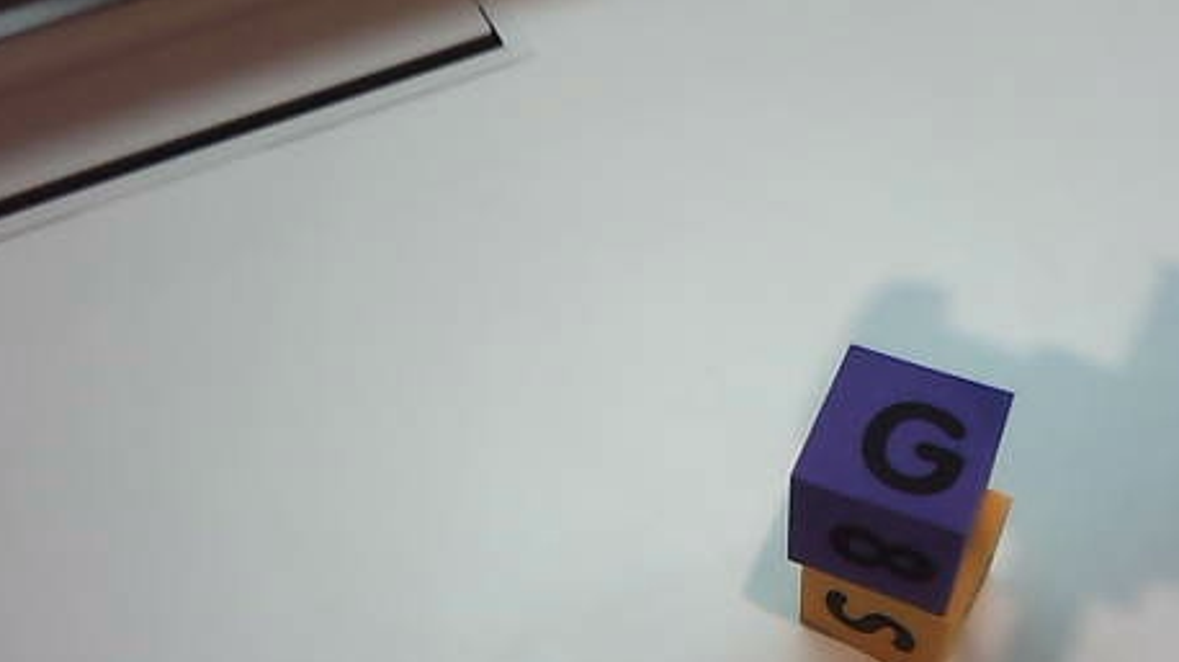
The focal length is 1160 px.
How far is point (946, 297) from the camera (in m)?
0.49
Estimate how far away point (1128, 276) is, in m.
0.49
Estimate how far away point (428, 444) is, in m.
0.47
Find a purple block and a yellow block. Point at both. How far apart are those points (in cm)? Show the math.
Purple block: at (891, 472), depth ≈ 32.7 cm
Yellow block: at (909, 640), depth ≈ 37.4 cm
Difference in the image plane ≈ 6.0 cm
Depth difference = 37.4 - 32.7 = 4.7 cm
Total distance = sqrt(difference in the image plane^2 + depth difference^2) = sqrt(6.0^2 + 4.7^2) = 7.6 cm
